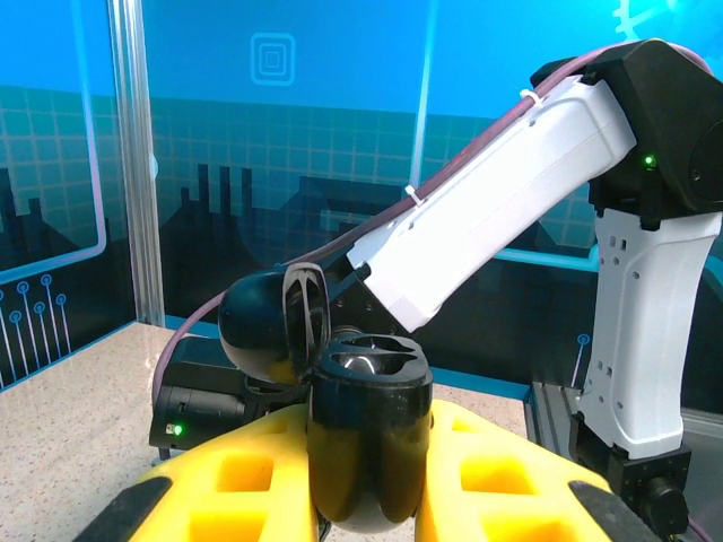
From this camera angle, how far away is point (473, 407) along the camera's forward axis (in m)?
0.64

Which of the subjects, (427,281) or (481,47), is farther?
(481,47)

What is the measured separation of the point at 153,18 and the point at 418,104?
0.47 m

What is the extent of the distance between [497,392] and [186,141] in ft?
2.22

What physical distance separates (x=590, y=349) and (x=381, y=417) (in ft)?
2.36

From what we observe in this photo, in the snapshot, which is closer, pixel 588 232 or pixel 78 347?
pixel 588 232

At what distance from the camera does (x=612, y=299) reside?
330mm

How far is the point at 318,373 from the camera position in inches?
2.74

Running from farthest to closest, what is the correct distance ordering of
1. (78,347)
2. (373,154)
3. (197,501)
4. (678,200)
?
(78,347) > (373,154) > (678,200) > (197,501)

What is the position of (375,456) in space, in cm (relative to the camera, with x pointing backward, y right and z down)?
(-6.5, 0.2, 2.7)

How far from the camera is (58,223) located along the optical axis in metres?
0.68

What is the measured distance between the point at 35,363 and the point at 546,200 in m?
0.76

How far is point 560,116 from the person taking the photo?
25.2cm

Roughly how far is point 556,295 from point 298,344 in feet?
2.20

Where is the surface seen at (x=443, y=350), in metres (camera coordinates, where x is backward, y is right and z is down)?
(-0.748, 0.139, 0.136)

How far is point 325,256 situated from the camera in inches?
12.44

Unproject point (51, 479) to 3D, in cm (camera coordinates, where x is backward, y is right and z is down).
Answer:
(-46.3, -33.0, 22.3)

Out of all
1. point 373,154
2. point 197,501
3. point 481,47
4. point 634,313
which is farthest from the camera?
point 373,154

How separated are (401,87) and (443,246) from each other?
0.47m

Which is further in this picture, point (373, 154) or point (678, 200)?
point (373, 154)

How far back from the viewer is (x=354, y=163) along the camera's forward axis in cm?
70.3

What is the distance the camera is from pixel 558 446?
56.6cm

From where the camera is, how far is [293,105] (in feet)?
2.31
